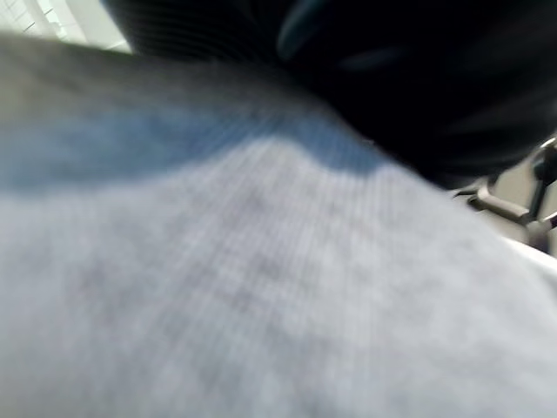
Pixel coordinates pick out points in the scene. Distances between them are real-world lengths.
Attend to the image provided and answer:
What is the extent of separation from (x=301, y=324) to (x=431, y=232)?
0.042 m

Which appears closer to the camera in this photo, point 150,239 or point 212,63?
point 150,239

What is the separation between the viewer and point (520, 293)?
0.224 feet

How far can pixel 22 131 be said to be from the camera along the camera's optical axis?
2.45 inches

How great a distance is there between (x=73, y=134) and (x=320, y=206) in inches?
2.39

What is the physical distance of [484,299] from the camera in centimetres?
6.5

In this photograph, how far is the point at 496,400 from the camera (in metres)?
0.058

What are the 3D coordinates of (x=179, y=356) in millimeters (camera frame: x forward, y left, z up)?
(48, 18, -23)

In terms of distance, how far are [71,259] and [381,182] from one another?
7.3 centimetres

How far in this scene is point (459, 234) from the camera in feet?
0.235

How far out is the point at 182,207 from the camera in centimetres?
6.0

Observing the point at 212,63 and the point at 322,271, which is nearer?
the point at 322,271

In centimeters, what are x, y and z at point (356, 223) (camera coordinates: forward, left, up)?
(6.7, -1.8, 0.0)

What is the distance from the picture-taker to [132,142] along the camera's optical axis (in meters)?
0.065

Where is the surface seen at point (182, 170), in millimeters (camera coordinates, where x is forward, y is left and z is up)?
(64, 24, 13)

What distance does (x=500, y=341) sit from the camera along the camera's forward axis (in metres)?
0.061

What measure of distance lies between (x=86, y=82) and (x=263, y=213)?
0.058 metres

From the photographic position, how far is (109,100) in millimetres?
70

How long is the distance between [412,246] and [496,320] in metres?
0.025

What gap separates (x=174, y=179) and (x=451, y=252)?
6.9cm
